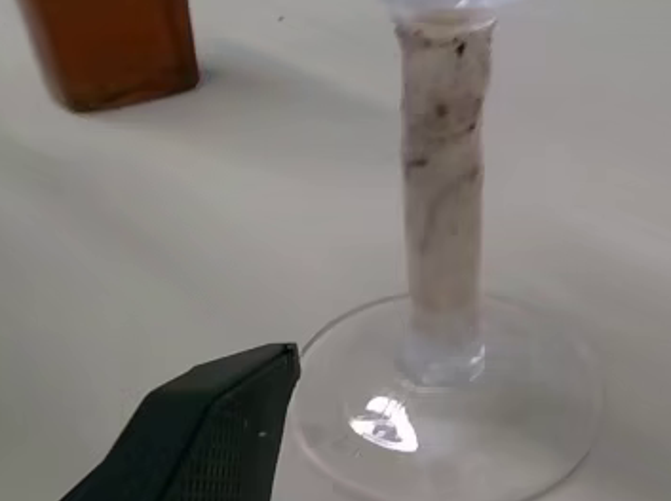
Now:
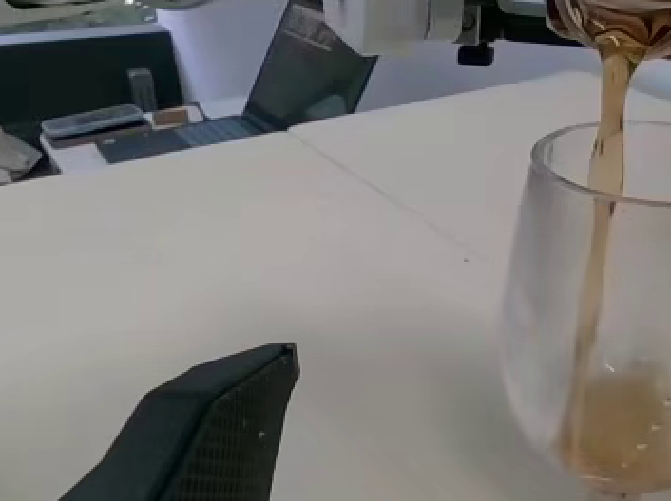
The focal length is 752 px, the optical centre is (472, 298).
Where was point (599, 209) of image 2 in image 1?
out of view
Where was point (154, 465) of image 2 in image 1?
on the gripper
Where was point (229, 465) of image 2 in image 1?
on the gripper
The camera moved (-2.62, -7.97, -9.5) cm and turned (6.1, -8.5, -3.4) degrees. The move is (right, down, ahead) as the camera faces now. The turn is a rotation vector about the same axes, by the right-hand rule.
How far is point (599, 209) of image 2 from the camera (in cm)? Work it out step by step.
Match in image 1: out of view, so can't triangulate
Depth ≈ 16.6 cm
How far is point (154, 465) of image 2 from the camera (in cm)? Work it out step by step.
Match in image 1: it moves with the camera, so can't triangulate
Depth ≈ 6.7 cm
